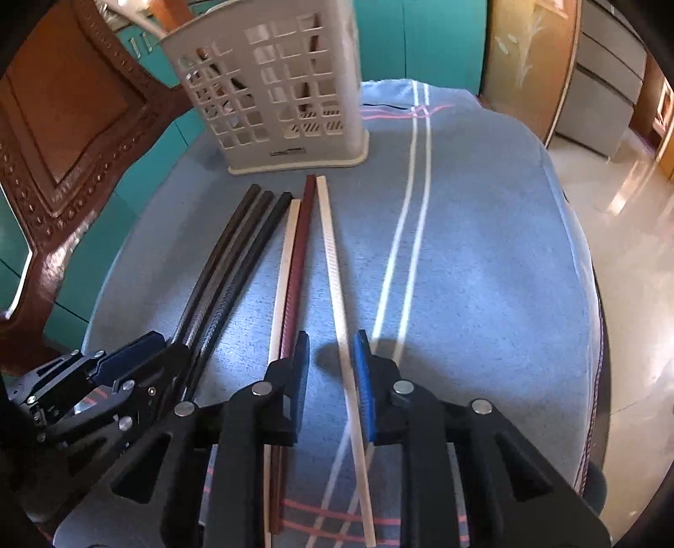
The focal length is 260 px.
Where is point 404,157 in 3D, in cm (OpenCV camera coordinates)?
(5.8, -9.5, 19.3)

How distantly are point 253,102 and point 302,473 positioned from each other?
0.236 m

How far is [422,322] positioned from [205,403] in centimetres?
12.9

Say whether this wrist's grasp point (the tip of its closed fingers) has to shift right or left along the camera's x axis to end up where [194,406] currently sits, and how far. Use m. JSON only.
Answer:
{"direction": "left", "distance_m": 0.044}

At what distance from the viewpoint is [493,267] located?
0.133 m

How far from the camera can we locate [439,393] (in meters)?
0.108

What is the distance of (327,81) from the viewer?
138 mm

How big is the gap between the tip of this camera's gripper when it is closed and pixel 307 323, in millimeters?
20

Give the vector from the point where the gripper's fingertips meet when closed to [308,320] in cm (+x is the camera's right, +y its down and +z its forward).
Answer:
(-1.5, -1.1, 1.0)

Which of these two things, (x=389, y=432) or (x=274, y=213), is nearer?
(x=389, y=432)

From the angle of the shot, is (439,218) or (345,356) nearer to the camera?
(345,356)

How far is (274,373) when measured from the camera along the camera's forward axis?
88 mm

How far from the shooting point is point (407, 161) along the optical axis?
18.9cm

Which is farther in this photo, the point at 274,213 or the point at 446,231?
the point at 274,213

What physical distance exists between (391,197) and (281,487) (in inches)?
7.49

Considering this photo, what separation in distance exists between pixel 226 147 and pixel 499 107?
1253mm

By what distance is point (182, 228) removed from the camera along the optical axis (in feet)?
0.639

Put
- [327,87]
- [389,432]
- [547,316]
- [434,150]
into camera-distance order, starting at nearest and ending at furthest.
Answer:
[389,432] < [547,316] < [327,87] < [434,150]

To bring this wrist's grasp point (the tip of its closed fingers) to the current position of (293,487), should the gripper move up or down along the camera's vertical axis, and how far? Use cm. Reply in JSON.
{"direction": "down", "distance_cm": 6.8}

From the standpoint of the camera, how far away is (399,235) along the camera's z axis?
0.157m

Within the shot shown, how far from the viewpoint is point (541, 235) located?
0.436ft

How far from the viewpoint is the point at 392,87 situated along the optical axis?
0.237m

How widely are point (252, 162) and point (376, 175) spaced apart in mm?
111

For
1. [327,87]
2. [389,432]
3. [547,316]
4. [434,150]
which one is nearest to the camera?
[389,432]

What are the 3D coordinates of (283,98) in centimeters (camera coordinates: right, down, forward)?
(-3.5, -12.4, 15.1)

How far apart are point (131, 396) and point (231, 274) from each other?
10.3 cm

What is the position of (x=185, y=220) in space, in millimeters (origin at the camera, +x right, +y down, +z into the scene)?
(-130, -47, 199)
